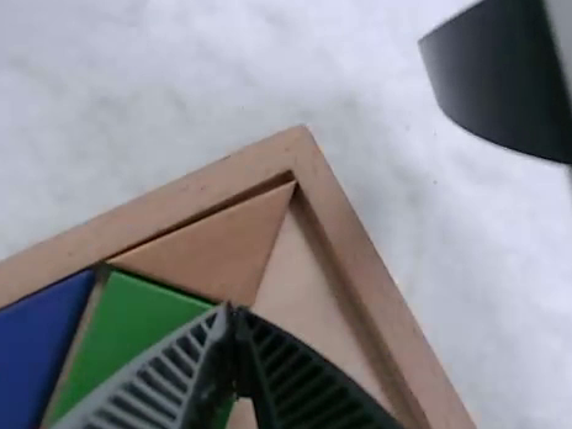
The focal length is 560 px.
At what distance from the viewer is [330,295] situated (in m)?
0.141

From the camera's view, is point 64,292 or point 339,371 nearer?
point 339,371

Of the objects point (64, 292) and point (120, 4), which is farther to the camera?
point (120, 4)

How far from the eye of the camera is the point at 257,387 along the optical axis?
102mm

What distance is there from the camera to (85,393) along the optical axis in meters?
0.117

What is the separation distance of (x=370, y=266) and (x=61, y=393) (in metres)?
0.077

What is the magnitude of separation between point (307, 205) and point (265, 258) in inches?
0.72

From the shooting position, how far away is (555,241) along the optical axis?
6.11 inches

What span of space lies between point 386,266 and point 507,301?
35 millimetres

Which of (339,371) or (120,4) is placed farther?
(120,4)

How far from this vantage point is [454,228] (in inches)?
5.99

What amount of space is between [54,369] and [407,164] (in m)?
0.103

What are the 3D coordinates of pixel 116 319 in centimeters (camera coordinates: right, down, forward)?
(-3.8, 2.3, 12.2)

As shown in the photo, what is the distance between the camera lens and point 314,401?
9.5 cm

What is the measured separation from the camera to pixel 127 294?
0.124 meters

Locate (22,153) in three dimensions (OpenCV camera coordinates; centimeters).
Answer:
(-6.8, -1.6, 14.2)

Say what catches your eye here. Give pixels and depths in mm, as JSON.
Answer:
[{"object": "square wooden tray", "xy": [358, 260], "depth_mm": 139}]

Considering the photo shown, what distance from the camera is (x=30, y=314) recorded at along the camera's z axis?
0.122 meters
